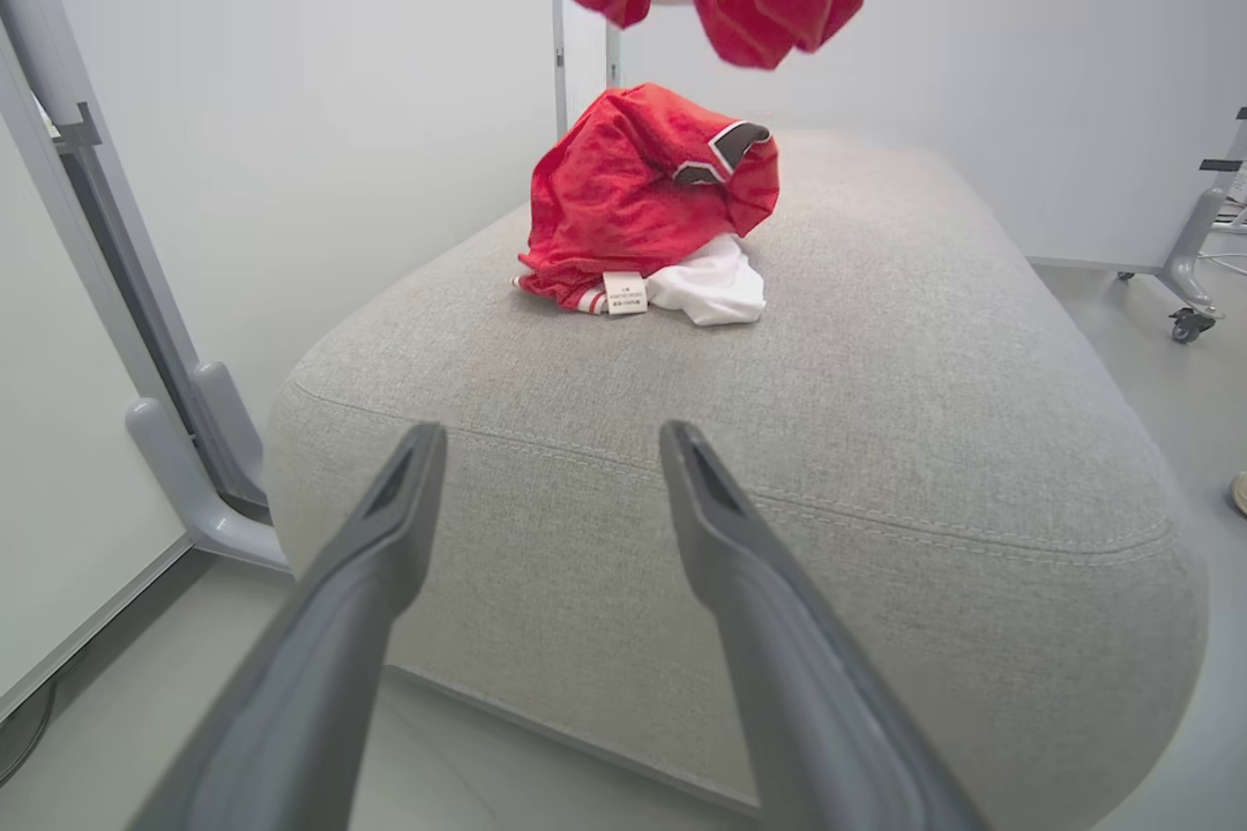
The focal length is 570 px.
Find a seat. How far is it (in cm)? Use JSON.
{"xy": [754, 439], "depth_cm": 28.0}
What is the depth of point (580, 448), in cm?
29.8
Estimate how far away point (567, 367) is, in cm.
33.2
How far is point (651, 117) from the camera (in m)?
0.350
